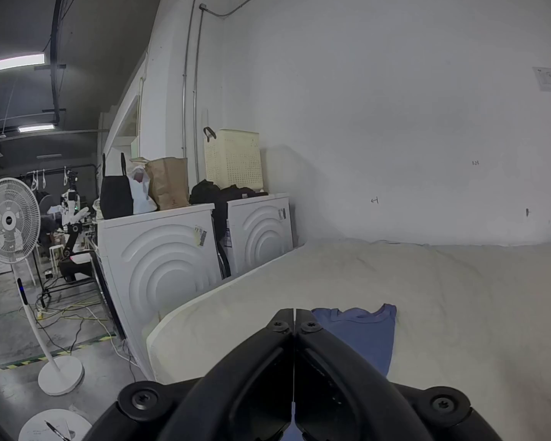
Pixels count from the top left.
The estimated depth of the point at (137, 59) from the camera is 2.71 metres.
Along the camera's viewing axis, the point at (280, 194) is 1.50 metres out.
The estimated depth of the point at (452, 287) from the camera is 0.54 metres.
